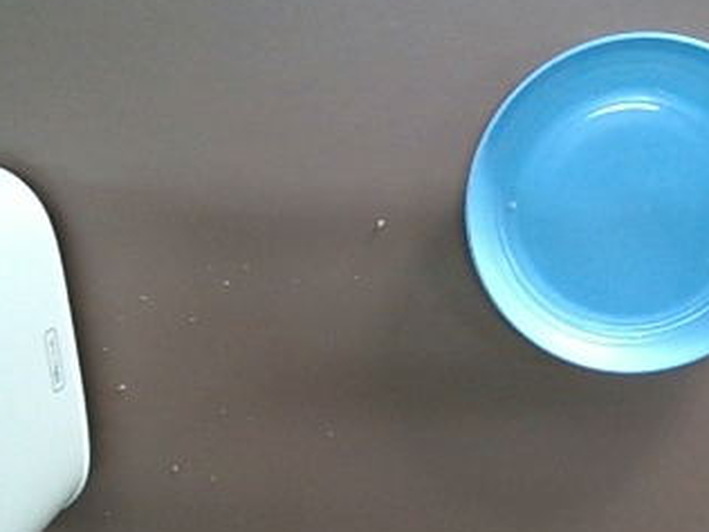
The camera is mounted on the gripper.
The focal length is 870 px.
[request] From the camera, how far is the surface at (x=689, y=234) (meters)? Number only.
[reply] 0.503
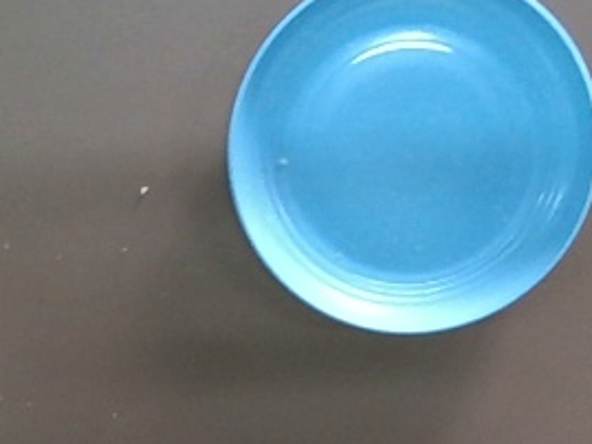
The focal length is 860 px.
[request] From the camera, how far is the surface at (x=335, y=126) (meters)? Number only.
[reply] 0.475
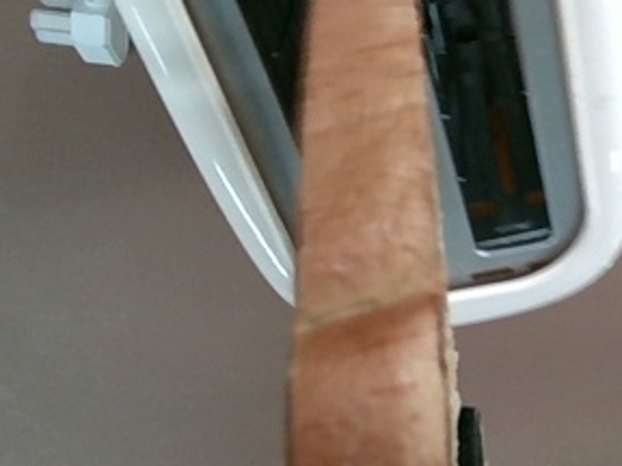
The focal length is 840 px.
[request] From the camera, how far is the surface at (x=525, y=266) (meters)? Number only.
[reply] 0.266
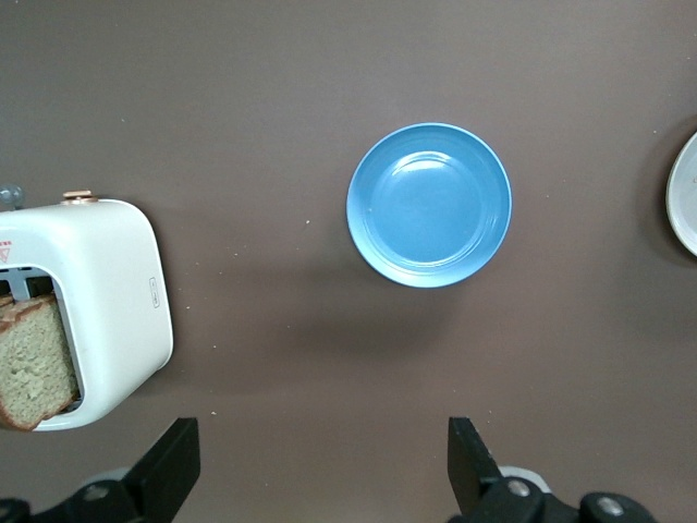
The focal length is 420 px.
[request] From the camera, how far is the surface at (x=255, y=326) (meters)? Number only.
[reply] 0.569
